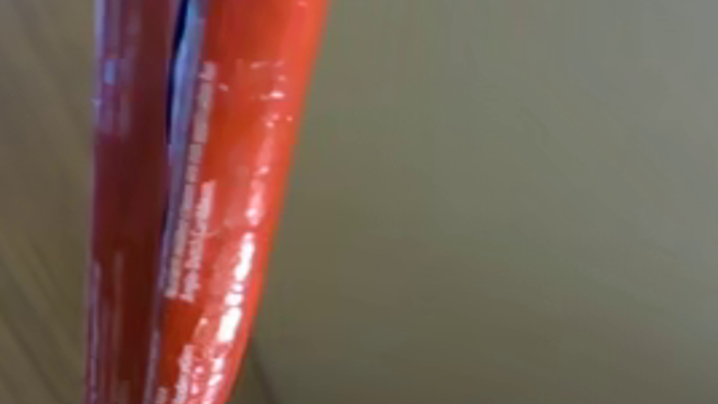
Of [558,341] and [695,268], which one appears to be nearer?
[695,268]

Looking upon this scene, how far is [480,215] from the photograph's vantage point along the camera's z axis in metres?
0.37

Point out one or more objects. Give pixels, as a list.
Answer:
- thin red packet (191,119)

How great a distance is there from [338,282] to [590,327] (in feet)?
0.38

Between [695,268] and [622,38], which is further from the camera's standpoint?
[695,268]

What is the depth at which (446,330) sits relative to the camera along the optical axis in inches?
18.35

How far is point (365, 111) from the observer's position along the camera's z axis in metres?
0.33

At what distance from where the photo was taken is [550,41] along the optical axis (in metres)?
0.28

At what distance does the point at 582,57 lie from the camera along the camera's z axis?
0.28 meters

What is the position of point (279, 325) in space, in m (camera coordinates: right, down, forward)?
(-0.049, 0.073, 0.522)

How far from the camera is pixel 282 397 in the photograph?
63.0cm

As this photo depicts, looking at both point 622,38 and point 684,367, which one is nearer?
point 622,38

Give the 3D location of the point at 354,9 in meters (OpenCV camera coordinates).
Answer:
(-0.003, -0.061, 0.284)

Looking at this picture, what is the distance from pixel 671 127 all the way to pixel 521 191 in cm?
6.3

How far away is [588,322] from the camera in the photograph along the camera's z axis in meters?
0.42

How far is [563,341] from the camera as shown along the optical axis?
44.2 cm

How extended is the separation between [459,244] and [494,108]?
3.75 inches

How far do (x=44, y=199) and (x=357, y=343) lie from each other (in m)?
0.25
